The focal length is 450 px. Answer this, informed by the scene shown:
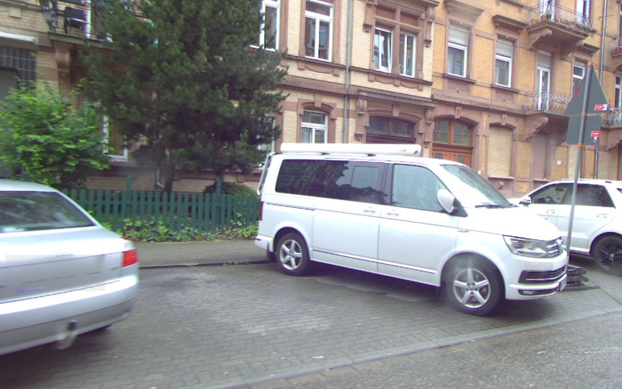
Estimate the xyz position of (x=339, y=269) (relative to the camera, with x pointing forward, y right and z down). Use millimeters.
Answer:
(7623, 499, 1228)

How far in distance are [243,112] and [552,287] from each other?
7561 mm

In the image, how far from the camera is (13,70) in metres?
11.4

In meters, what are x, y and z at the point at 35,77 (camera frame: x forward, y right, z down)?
(11.64, -6.78, -2.76)

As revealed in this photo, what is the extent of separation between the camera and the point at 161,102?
955 centimetres

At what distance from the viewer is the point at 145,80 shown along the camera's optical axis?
9.52 meters

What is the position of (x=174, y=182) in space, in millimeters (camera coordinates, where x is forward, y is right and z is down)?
(13290, -3921, -334)

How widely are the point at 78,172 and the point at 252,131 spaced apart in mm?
3931

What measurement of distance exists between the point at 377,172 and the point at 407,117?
11.2 m

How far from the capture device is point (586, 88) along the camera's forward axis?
6.88 meters

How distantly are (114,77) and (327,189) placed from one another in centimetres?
569

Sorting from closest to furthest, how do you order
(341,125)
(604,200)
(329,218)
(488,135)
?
(329,218), (604,200), (341,125), (488,135)

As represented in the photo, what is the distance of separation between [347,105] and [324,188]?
927 centimetres

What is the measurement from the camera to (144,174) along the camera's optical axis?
1282 centimetres

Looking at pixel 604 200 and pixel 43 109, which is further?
pixel 43 109

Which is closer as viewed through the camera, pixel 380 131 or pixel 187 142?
pixel 187 142

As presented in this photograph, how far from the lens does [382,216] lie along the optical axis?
618 centimetres

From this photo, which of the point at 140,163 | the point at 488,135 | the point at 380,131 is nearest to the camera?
the point at 140,163

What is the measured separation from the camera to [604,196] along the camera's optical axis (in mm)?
8449

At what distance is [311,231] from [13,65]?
30.0ft

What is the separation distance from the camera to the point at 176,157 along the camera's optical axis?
9.74 m

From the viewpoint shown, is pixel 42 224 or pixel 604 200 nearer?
pixel 42 224

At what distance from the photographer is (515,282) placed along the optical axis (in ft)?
16.7
